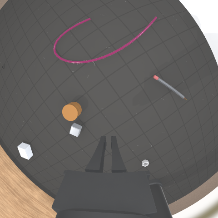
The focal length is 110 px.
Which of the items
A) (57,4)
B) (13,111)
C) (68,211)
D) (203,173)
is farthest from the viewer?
(203,173)

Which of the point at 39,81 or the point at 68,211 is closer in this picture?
the point at 68,211

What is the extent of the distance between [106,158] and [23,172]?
456 mm

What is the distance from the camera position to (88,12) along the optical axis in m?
0.194

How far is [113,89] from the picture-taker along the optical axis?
0.800 ft

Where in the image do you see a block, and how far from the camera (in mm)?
(75,129), 250 mm

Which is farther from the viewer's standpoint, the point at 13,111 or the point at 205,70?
the point at 13,111

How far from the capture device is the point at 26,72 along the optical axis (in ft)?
0.788

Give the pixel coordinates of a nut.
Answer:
(145, 163)

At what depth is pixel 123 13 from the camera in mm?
193

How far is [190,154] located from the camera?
287 mm

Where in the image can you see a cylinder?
(72,111)

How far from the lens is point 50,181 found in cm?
35.3

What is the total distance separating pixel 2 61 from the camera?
230 mm

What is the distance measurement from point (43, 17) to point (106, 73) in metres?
0.263

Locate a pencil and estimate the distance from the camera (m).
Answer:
(169,87), 0.227 m

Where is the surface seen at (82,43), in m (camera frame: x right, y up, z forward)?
(-0.065, 0.154, 0.218)

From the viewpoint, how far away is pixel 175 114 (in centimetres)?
25.1

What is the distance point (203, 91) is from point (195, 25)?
204mm

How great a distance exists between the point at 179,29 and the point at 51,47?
337 millimetres

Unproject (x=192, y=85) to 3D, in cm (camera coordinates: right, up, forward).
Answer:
(22.2, 6.3, 22.8)
